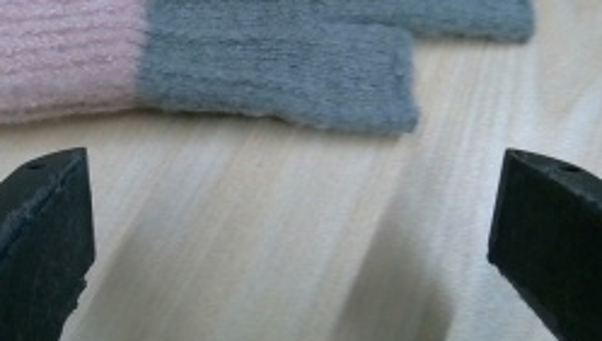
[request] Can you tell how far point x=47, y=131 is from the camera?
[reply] Roughly 12 centimetres
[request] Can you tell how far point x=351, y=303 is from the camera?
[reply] Roughly 12 centimetres
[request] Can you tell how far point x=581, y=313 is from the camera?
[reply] Roughly 8 centimetres
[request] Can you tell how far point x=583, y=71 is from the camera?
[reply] Roughly 15 centimetres
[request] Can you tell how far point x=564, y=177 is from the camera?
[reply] Roughly 8 centimetres
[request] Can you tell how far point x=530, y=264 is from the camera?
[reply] Roughly 9 centimetres
